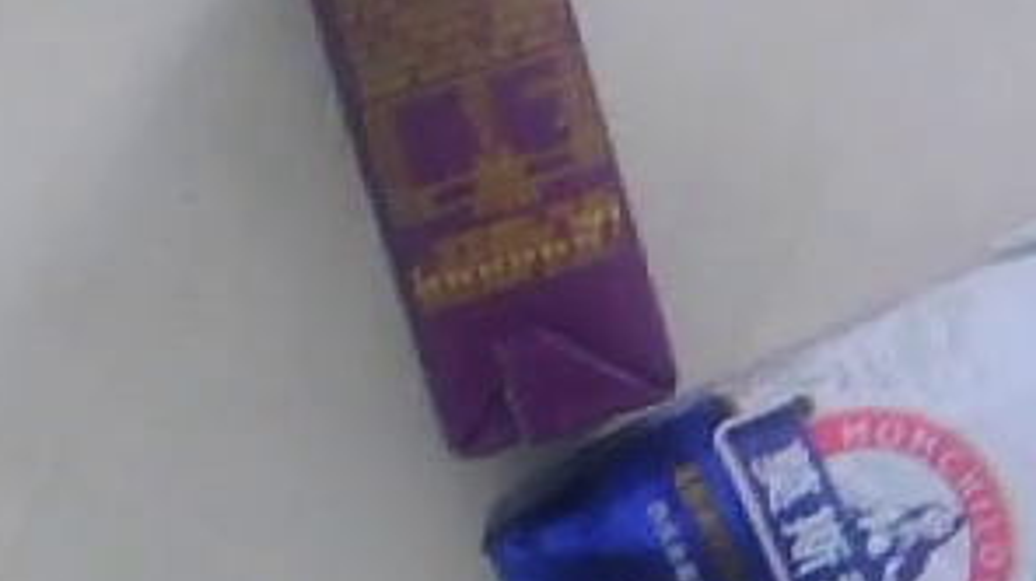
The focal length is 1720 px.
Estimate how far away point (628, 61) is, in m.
0.26
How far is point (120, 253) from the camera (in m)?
0.26
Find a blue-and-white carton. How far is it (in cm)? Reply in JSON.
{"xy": [904, 509], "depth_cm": 22.0}
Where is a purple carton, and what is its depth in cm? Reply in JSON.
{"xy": [467, 106], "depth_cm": 21.2}
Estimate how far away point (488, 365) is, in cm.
21.5
